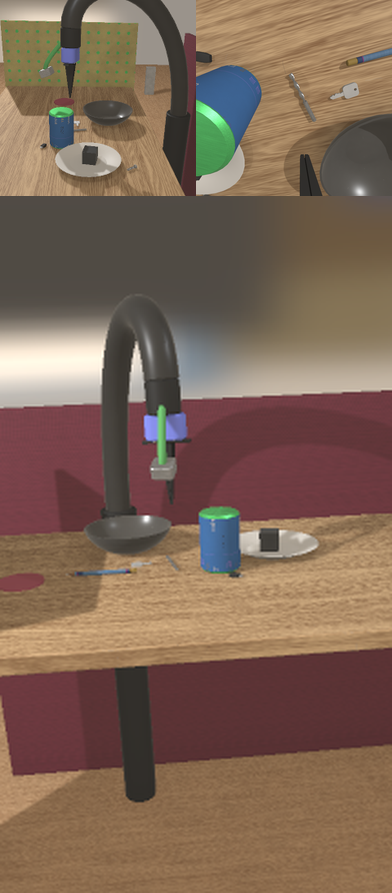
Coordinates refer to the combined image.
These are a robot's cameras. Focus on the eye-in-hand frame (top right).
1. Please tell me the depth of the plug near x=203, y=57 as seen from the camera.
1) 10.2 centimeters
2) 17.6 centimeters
2
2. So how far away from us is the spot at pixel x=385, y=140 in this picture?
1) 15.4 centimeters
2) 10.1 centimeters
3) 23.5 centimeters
3
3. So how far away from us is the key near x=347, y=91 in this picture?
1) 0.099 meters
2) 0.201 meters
2
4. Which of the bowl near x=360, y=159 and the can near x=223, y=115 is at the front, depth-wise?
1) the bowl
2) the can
2
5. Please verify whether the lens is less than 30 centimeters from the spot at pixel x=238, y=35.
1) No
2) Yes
2
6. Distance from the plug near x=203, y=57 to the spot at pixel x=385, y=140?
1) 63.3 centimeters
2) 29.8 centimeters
2
